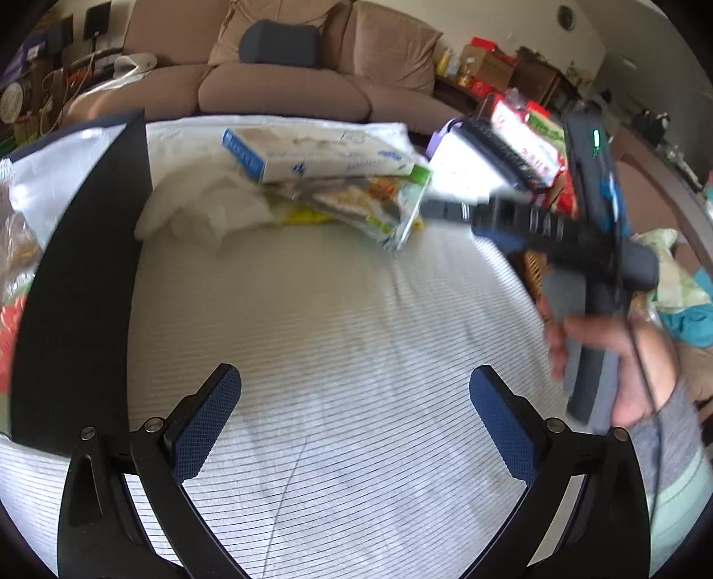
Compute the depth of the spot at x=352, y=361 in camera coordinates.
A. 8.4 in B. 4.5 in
A. 8.4 in
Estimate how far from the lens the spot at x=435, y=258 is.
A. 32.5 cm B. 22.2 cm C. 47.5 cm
A. 32.5 cm
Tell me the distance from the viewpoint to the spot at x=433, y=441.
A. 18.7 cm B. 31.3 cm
A. 18.7 cm
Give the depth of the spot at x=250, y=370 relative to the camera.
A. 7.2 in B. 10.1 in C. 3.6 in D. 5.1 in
A. 7.2 in
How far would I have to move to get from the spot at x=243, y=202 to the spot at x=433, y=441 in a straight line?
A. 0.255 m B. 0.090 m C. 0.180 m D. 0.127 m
A. 0.255 m
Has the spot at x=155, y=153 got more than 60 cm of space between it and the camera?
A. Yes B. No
B. No
